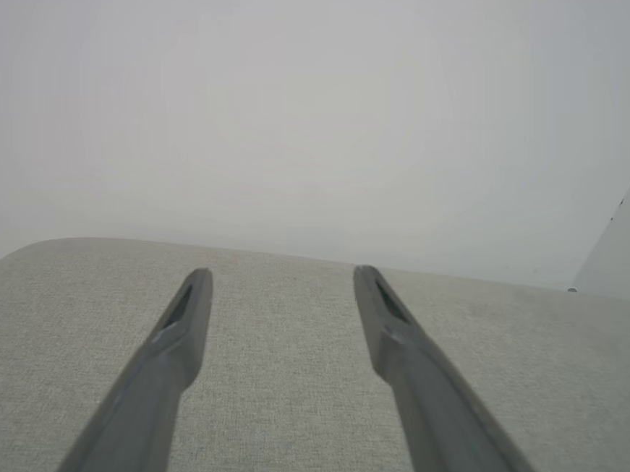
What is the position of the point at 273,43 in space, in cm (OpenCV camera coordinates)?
(-5.6, -25.8, 45.9)

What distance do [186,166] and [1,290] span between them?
11.11 inches

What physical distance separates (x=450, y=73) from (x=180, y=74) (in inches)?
15.04

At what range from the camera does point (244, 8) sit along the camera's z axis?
43.6cm

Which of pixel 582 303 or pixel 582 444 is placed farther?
pixel 582 303

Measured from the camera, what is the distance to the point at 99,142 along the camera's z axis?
1.589 ft

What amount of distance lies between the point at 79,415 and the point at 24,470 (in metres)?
0.04

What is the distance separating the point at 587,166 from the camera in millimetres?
625

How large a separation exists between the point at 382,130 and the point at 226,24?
263 mm

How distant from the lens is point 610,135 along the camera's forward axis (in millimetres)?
604

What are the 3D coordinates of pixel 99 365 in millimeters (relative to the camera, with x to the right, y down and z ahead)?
(-165, 99, 258)

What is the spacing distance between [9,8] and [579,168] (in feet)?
2.90

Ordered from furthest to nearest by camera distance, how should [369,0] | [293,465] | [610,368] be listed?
[369,0]
[610,368]
[293,465]

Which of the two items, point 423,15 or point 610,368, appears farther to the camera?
point 423,15

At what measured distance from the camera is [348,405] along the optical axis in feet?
0.85

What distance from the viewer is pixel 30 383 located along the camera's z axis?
0.769 ft

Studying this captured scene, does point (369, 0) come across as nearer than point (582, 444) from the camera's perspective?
No

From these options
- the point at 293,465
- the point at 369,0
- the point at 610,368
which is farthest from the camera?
the point at 369,0

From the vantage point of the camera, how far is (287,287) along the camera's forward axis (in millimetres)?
376

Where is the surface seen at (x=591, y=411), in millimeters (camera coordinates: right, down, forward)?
(212, 135, 286)

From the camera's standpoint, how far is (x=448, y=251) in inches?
25.88

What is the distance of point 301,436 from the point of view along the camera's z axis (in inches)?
9.27

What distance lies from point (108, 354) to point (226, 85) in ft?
1.21
